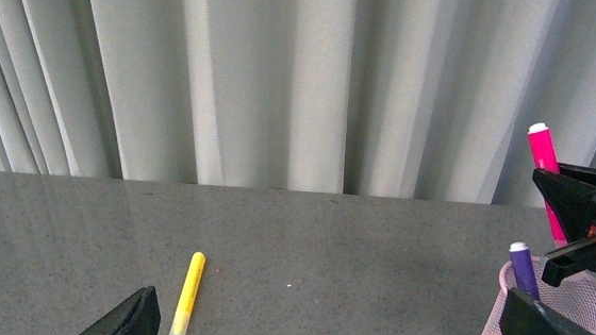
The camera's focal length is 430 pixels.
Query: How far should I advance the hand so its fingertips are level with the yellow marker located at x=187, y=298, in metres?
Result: 0.264 m along the approach axis.
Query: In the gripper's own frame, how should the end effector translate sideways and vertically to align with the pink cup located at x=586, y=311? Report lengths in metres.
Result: It's 0.244 m right and 0.177 m down.
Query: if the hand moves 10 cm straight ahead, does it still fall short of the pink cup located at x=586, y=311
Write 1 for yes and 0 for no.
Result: 1
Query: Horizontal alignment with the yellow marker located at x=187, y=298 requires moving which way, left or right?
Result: Left.
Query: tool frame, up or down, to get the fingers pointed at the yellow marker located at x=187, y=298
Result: Move down.
